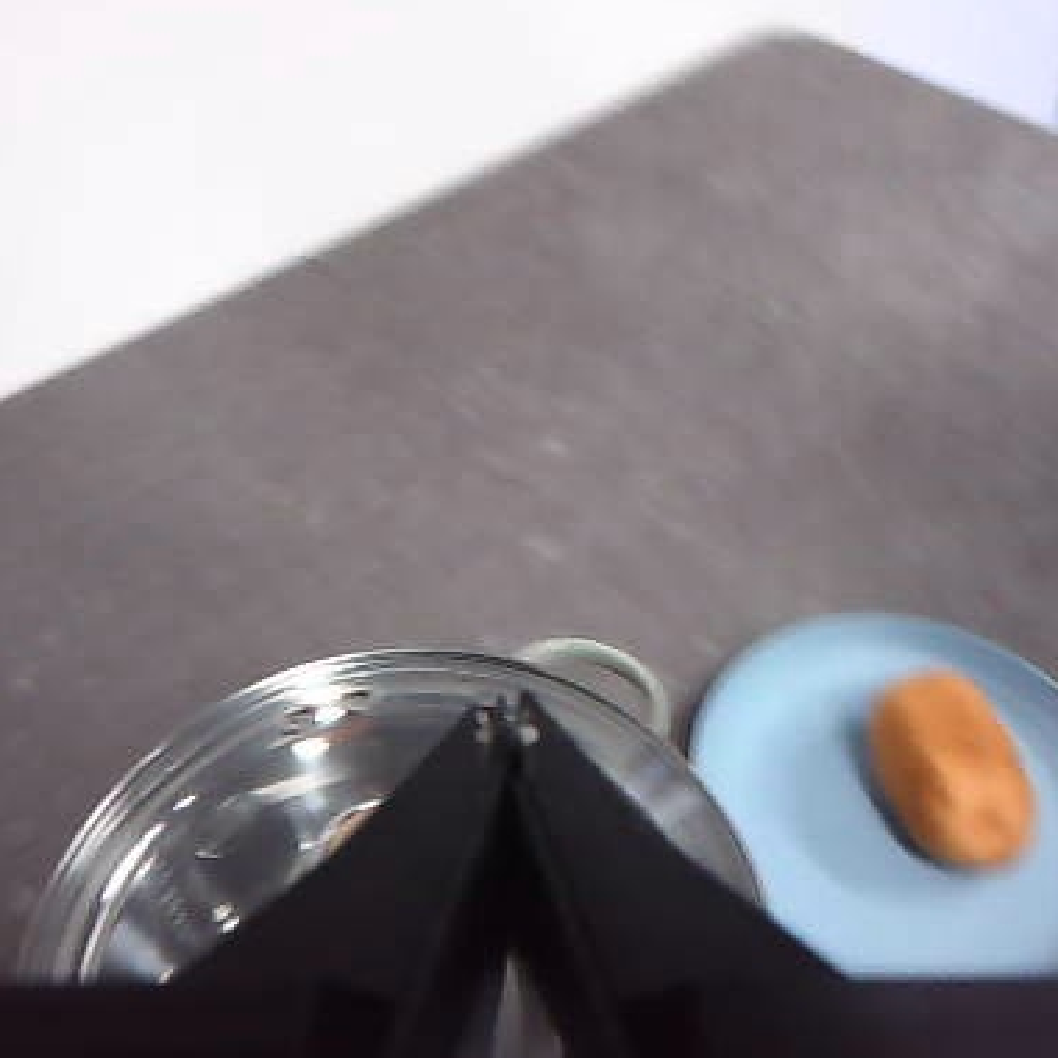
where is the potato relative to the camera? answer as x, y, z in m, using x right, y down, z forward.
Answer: 0.188, 0.119, 0.543
